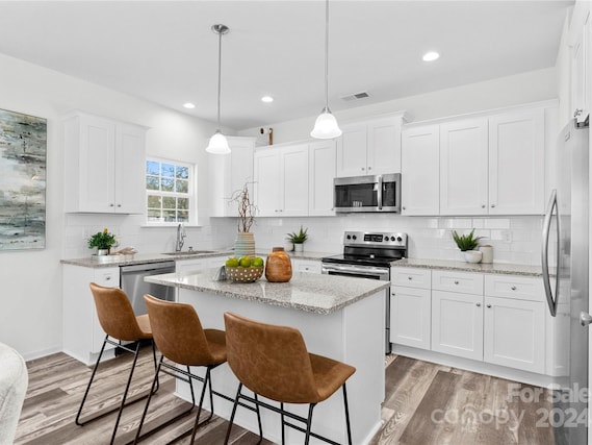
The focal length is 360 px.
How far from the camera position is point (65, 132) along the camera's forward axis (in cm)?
351

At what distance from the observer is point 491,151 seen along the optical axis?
346cm

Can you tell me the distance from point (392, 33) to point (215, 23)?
1.36 meters

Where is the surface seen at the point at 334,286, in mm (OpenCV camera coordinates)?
(227, 379, 2157)

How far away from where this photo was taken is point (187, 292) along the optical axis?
250 cm

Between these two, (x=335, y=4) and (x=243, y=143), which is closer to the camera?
(x=335, y=4)

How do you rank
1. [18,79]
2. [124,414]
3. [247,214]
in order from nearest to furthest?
[124,414], [18,79], [247,214]

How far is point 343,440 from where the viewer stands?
6.31ft

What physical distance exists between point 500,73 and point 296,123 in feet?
8.30

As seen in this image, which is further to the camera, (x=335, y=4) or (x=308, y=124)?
(x=308, y=124)

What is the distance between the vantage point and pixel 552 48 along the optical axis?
3106mm

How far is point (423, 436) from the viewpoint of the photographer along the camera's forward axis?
7.23 ft

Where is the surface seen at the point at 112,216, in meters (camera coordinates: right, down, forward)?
(-2.05, -0.07, 3.95)

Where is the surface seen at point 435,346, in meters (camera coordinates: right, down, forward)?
(1.29, 1.15, 3.39)

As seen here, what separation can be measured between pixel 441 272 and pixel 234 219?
128 inches

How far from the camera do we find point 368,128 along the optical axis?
4138 mm

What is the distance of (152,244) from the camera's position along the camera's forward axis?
14.4 feet

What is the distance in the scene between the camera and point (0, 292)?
3094 millimetres

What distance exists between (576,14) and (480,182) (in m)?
1.55

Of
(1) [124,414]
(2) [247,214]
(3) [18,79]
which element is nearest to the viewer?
(1) [124,414]

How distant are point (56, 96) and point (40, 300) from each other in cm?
200

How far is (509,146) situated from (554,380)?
7.08 feet

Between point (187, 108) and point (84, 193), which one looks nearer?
point (84, 193)
